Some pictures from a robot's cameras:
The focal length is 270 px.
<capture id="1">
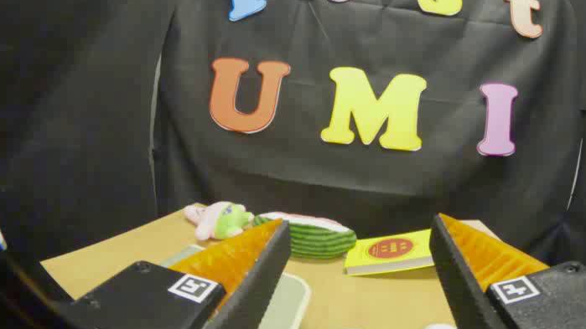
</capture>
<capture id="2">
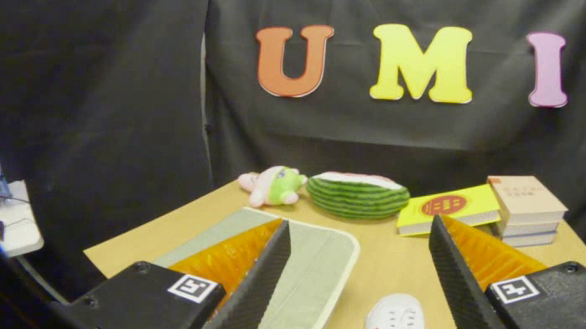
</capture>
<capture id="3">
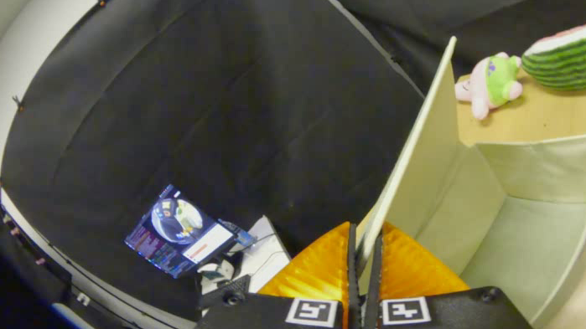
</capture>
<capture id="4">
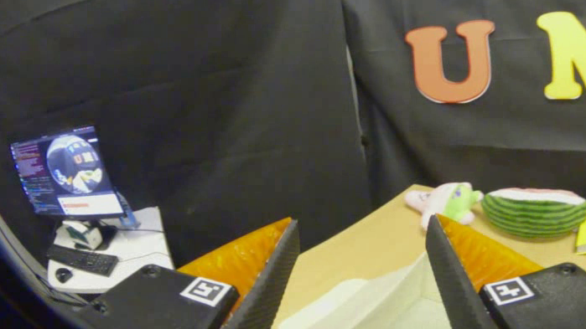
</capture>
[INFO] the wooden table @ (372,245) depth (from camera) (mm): 695
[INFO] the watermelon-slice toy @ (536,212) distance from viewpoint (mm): 415
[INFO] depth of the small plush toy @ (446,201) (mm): 620
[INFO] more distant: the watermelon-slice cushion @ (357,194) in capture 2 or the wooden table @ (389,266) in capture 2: watermelon-slice cushion
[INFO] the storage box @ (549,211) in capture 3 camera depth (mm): 245
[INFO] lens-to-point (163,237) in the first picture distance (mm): 741
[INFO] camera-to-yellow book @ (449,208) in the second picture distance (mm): 615
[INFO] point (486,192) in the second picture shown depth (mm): 599
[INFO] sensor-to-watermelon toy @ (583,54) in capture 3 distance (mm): 225
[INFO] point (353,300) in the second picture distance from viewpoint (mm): 442
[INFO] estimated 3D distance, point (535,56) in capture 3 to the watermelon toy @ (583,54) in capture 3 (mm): 127
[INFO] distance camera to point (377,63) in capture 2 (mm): 804
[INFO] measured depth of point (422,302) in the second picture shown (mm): 399
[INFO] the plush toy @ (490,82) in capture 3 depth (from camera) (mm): 469
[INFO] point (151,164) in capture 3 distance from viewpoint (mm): 930
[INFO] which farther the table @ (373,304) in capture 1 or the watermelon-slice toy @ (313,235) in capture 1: watermelon-slice toy
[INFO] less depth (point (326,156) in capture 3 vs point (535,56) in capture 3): point (535,56) in capture 3
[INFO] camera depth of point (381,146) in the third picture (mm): 1024
